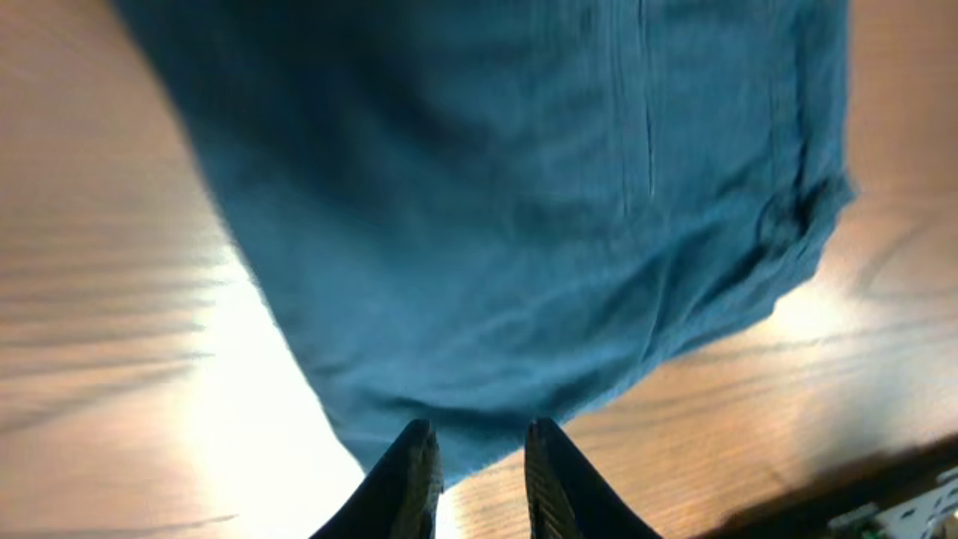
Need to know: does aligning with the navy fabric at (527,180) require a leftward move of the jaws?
No.

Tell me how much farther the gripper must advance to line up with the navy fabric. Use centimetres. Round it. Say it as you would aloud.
Twelve centimetres.

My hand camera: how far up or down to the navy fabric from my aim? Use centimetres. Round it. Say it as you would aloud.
Up: two centimetres.

